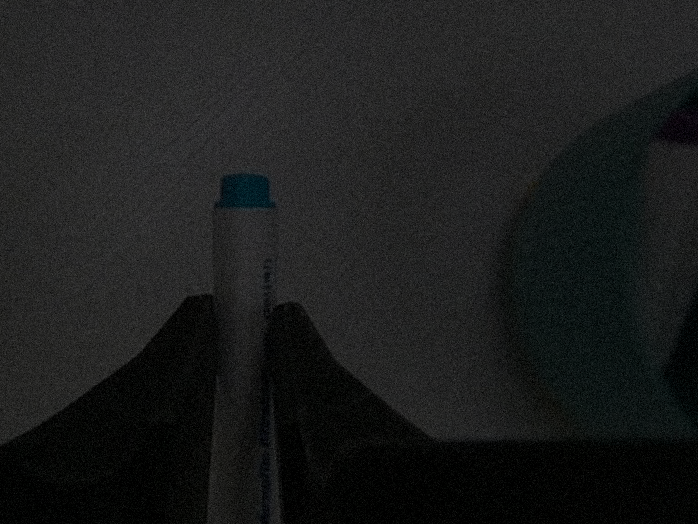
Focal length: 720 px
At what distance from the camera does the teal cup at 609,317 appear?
21.8 cm.

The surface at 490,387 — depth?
29.4 cm.

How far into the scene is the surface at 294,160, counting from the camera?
28.2 cm.

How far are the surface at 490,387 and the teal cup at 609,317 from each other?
8.6 cm.

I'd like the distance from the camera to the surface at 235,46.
28.0 cm.

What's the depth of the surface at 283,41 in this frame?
28.5 cm.

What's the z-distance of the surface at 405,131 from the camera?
29.5 cm.

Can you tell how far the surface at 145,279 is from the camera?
26.4 cm.

